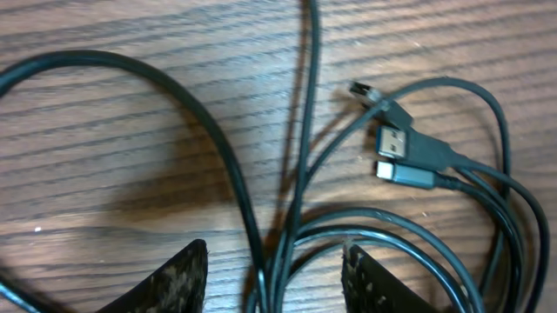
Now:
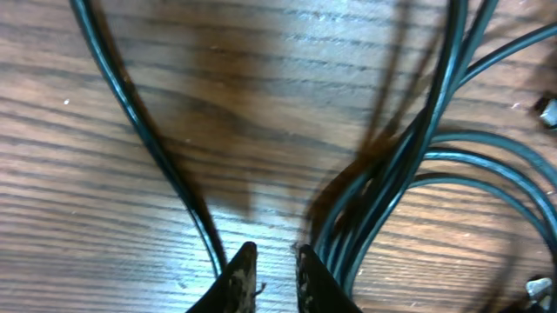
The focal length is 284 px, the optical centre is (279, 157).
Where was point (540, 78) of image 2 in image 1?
[372, 144]
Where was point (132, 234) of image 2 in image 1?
out of view
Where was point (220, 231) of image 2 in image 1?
out of view
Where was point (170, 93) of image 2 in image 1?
[80, 228]
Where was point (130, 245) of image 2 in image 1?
out of view
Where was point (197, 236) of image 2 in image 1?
out of view
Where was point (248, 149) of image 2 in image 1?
[154, 255]
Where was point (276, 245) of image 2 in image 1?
out of view
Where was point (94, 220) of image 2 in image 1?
out of view
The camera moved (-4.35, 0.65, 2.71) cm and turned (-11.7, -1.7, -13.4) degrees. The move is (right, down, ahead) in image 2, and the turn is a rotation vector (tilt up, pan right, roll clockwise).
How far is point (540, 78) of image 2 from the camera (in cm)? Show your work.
Same point in image 1: (372, 144)
Lens distortion: small
With the camera's turn undone = (372, 144) rotated by (11.7, 1.7, 13.4) degrees = (391, 109)
Parallax in x = 391 − 540 = -149 px
Pixels from centre = 391 − 279 = 112 px
Depth = (focal length × move right − pixels from centre × move ahead) / parallax = (284 × (-4.35) − 112 × 2.71) / (-149) = (-1235.4 − 303.52) / (-149) = -1538.92 / (-149) = 10.3 cm
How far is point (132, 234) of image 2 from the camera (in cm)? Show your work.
Same point in image 1: out of view, so can't triangulate
Depth by eye ≈ 10.4 cm
